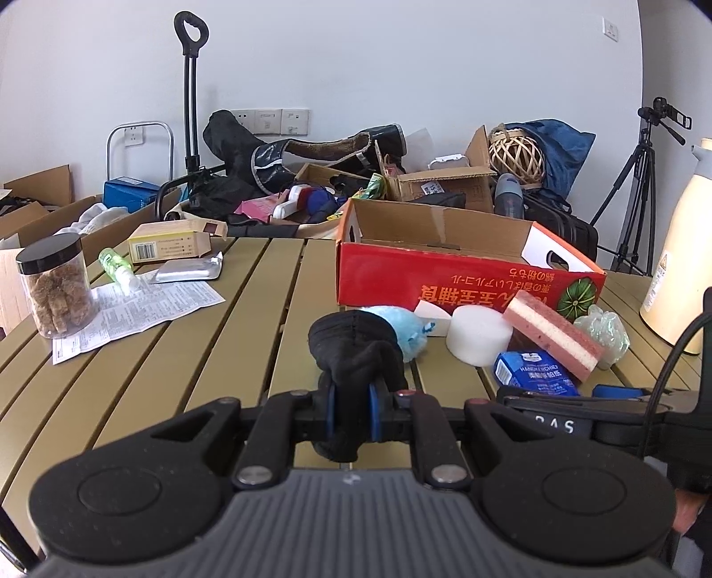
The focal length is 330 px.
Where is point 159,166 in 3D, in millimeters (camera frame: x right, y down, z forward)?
(-685, -457, 955)

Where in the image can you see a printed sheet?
[147,307]

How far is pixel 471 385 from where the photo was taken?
0.262 metres

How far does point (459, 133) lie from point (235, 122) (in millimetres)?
723

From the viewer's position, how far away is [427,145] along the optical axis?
883mm

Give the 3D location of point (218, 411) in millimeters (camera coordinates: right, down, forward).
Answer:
(-37, 32, 82)

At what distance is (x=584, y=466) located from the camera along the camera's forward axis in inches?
2.04

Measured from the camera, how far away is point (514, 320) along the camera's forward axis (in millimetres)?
277

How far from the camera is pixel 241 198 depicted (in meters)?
0.718

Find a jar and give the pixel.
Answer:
[56, 289]

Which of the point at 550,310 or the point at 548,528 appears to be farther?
the point at 550,310

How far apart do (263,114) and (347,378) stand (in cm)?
105.7

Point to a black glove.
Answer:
[356,343]

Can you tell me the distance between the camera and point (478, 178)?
68.2 centimetres

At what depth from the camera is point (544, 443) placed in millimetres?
63

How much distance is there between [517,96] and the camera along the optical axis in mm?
903

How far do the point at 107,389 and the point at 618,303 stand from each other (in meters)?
0.692

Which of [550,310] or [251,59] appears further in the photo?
[251,59]

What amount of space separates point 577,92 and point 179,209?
1383 mm

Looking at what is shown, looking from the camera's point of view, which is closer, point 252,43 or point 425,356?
point 425,356
